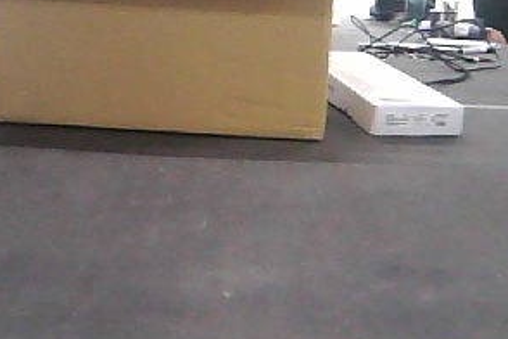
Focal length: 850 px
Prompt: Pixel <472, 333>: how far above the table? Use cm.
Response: roughly 0.0 centimeters

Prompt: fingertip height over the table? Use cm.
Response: roughly 19.1 centimeters

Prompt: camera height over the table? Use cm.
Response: roughly 25.6 centimeters

